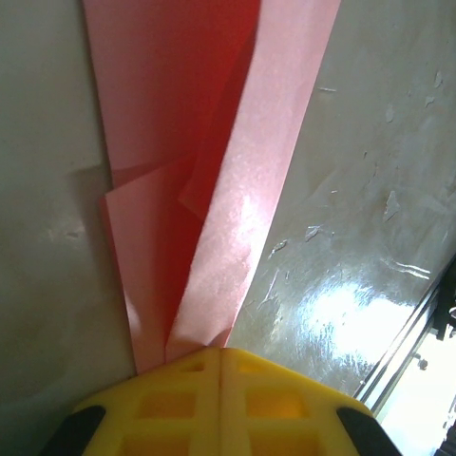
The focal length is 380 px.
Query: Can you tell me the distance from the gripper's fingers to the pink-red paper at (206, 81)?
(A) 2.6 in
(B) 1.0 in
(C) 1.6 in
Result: A
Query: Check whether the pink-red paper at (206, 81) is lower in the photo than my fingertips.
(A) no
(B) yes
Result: A
